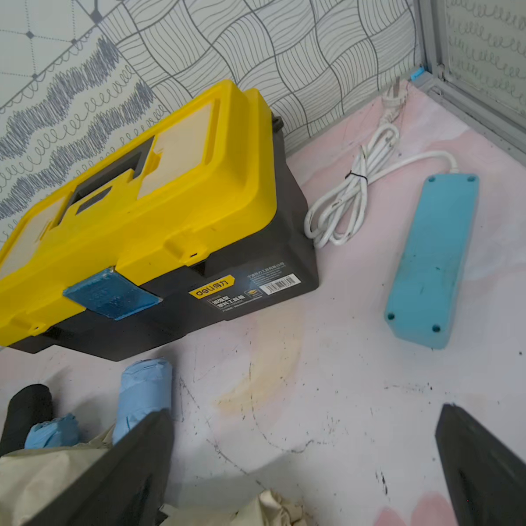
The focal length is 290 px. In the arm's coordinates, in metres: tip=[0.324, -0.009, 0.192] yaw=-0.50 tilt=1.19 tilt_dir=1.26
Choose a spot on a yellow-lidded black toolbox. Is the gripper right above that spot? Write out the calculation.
Yellow-lidded black toolbox: pixel (140, 218)
Where the gripper would land: (406, 476)
Gap right in the picture ≈ -0.137 m
Gap up in the picture ≈ 0.144 m
Picture right, in the arm's axes = (cos(yaw), sin(yaw)) = (cos(-0.50), sin(-0.50)) = (0.878, -0.479)
Picture up, in the arm's axes = (-sin(yaw), cos(yaw)) = (0.479, 0.878)
Move = gap right × picture right + gap up × picture up = -0.137 × (0.878, -0.479) + 0.144 × (0.479, 0.878) = (-0.051, 0.192) m
New position = tip + move = (0.324, -0.009) + (-0.051, 0.192) = (0.273, 0.183) m
Distance to move = √((-0.051)² + 0.192²) = 0.199 m
Lined up (within 0.02 m)? 0.199 ≥ 0.02, so no
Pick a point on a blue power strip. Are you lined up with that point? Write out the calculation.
Blue power strip: pixel (435, 260)
Where the gripper would land: (406, 476)
Gap right in the picture ≈ 0.063 m
Gap up in the picture ≈ 0.141 m
Picture right, in the arm's axes = (cos(yaw), sin(yaw)) = (cos(-0.50), sin(-0.50)) = (0.878, -0.479)
Picture up, in the arm's axes = (-sin(yaw), cos(yaw)) = (0.479, 0.878)
Move = gap right × picture right + gap up × picture up = 0.063 × (0.878, -0.479) + 0.141 × (0.479, 0.878) = (0.123, 0.094) m
New position = tip + move = (0.324, -0.009) + (0.123, 0.094) = (0.447, 0.085) m
Distance to move = √(0.123² + 0.094²) = 0.155 m
Lined up (within 0.02 m)? 0.155 ≥ 0.02, so no
